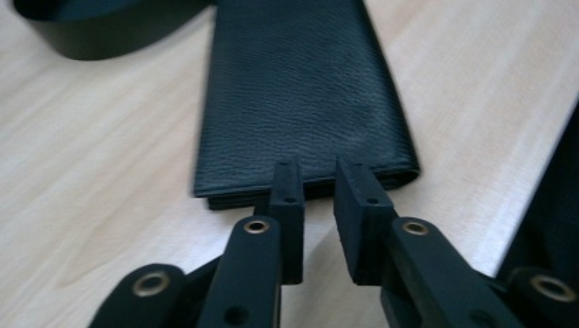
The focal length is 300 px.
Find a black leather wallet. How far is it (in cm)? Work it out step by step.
Position in the image: (302, 101)
Edge pixels: (205, 104), (399, 104)
Apparent size = 399 - 205 = 194 px
Real size ≈ 9.8 cm
Distance = focal length × real size / apparent size = 300 × 9.8 / 194 = 15.2 cm
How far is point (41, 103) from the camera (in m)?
0.20
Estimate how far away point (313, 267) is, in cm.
11.9
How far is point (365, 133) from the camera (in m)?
0.12
